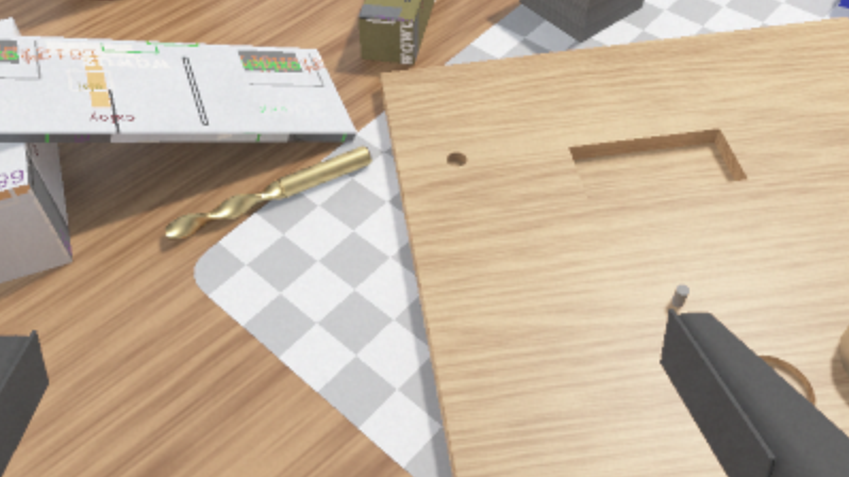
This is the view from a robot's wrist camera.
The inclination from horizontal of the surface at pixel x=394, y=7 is 1 deg.
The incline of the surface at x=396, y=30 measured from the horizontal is 88 deg.
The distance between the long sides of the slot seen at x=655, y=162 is 2.8 centimetres.
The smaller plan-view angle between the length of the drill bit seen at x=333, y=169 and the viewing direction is 62 deg.
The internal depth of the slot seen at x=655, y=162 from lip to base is 0.8 centimetres.
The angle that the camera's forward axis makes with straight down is 37 deg.
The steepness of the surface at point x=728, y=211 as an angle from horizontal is 0 deg.
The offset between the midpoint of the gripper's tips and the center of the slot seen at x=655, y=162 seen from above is 18.2 centimetres.
